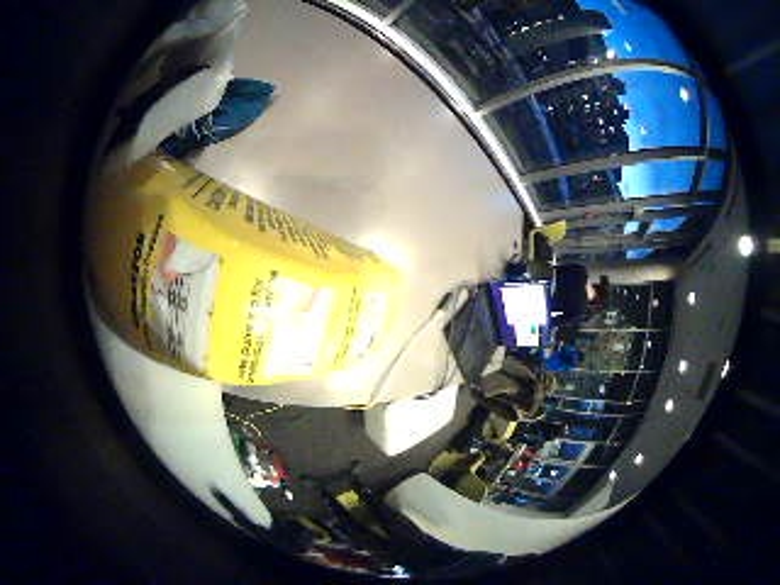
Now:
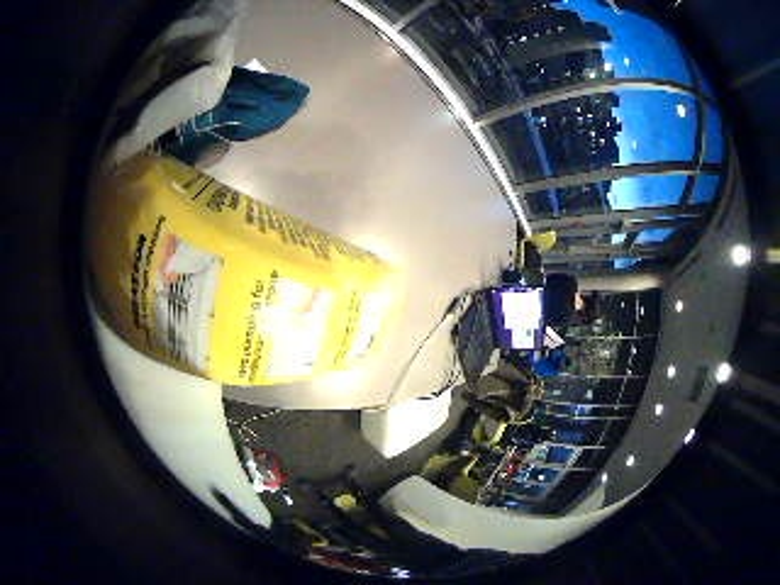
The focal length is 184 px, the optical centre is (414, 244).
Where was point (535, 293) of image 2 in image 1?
[538, 287]
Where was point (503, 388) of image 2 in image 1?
[512, 386]
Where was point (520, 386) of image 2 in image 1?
[529, 383]
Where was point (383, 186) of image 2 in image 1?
[358, 175]
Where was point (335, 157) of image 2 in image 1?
[304, 149]
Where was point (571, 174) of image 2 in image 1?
[580, 161]
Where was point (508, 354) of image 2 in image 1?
[516, 351]
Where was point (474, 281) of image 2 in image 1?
[472, 276]
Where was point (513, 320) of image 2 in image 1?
[515, 316]
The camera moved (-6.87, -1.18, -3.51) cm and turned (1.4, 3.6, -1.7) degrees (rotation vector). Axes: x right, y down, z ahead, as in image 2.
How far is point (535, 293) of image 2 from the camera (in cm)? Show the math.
In image 1: (538, 287)
Lens distortion: too large to triangulate
Estimated depth ≈ 59.4 cm
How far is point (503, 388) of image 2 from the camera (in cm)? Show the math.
In image 1: (512, 386)
Lens distortion: too large to triangulate
Estimated depth ≈ 115.6 cm
